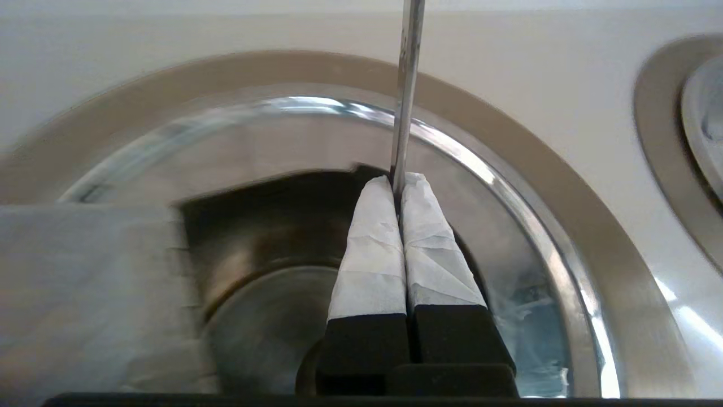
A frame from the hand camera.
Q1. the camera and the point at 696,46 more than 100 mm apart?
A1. Yes

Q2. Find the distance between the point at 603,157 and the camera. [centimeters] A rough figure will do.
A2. 24 cm

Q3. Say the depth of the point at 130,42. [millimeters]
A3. 231 mm

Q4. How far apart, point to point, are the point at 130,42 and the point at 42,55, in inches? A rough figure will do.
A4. 2 in

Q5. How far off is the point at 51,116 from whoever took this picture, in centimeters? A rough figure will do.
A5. 20 cm

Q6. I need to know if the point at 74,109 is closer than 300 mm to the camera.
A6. Yes

